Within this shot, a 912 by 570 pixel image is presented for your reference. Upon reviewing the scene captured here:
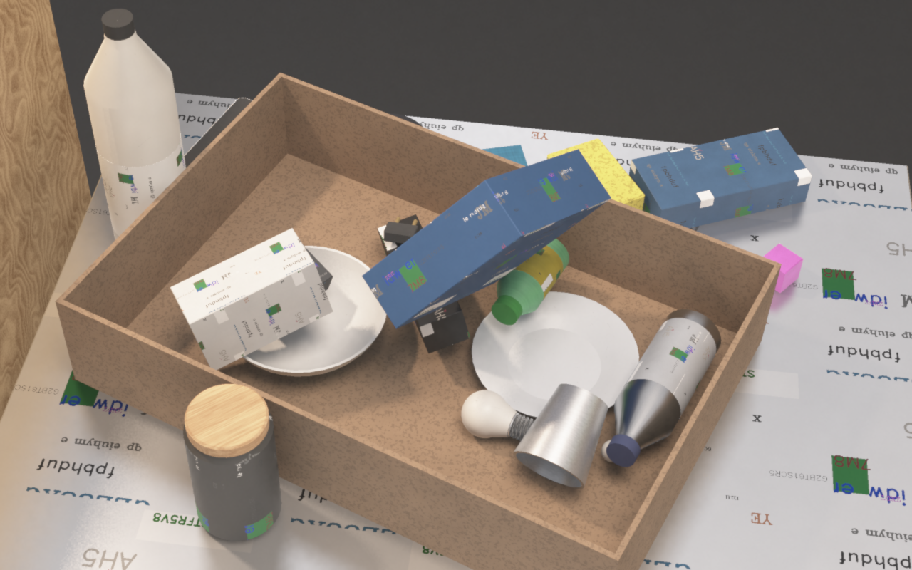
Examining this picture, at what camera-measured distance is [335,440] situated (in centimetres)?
139.3

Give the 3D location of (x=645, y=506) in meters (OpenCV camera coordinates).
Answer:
(0.166, 0.194, 1.333)

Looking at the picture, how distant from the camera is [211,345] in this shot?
58.82 inches

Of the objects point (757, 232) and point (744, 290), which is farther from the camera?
point (757, 232)

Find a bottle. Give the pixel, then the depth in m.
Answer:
(132, 120), 1.514 m

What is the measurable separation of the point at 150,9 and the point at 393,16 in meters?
0.530

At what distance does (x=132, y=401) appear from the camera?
1538 millimetres

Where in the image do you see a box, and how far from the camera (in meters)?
(485,236), 1.352 meters

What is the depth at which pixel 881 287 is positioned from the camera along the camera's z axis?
1682 mm

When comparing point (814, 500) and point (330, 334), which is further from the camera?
point (330, 334)

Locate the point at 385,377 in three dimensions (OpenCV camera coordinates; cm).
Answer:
(-7.3, 9.5, 157.5)

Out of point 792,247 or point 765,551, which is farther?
point 792,247

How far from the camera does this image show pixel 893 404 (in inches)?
61.83

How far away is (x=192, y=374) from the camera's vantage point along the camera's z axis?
1.442 m

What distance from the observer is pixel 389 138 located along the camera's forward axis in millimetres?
1695

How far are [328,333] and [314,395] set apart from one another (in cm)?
8.1

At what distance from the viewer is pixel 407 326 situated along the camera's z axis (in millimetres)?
1623

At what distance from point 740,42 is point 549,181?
6.497 ft

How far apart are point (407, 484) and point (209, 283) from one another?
0.293 metres
